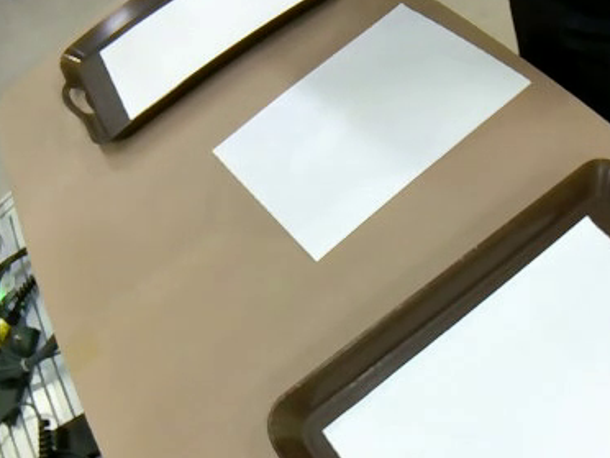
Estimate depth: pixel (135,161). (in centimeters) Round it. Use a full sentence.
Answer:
The distance from the camera to pixel (135,161) is 73 cm.
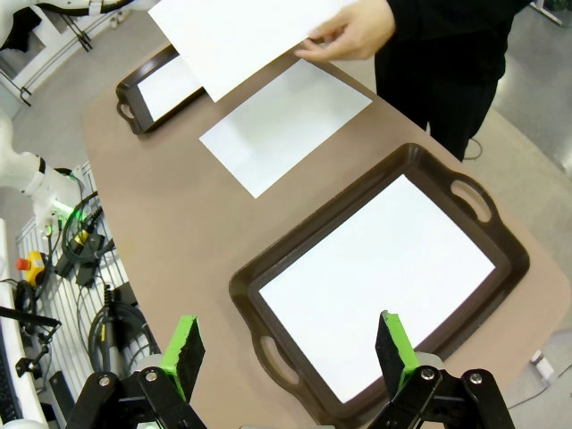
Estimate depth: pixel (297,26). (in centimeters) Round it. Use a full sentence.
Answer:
The distance from the camera to pixel (297,26) is 41 cm.
